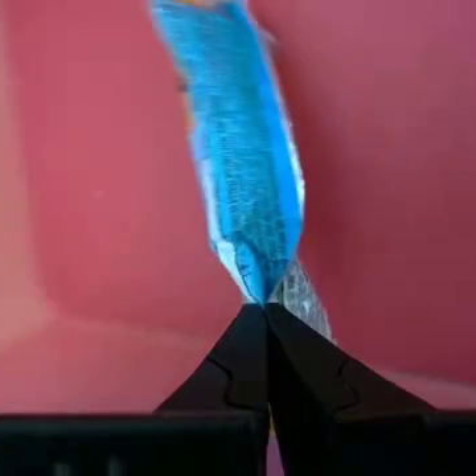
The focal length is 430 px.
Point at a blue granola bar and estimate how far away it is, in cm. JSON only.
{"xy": [242, 147], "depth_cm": 11.3}
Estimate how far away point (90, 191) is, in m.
0.17
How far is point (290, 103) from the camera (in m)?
0.13
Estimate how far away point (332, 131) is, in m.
0.12
